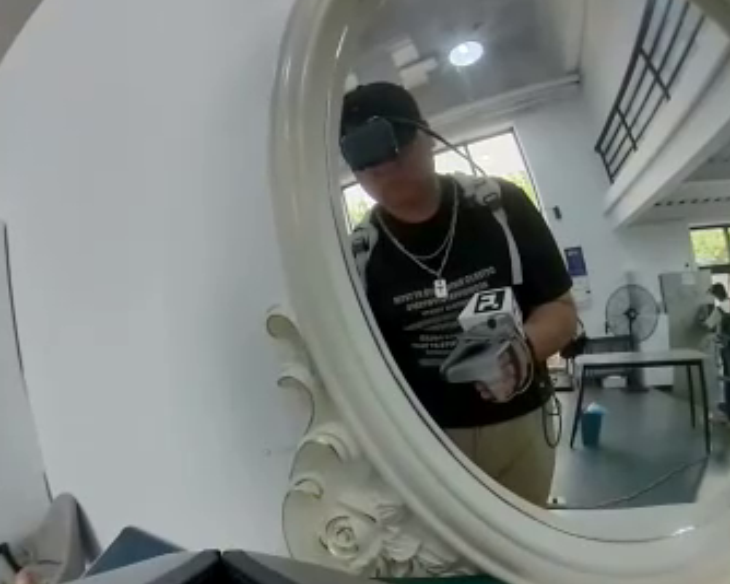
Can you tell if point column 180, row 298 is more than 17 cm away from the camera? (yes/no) yes
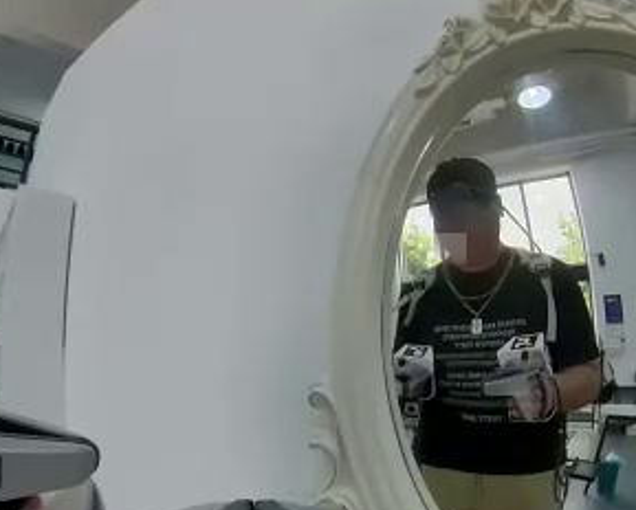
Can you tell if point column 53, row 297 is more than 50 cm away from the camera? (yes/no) yes
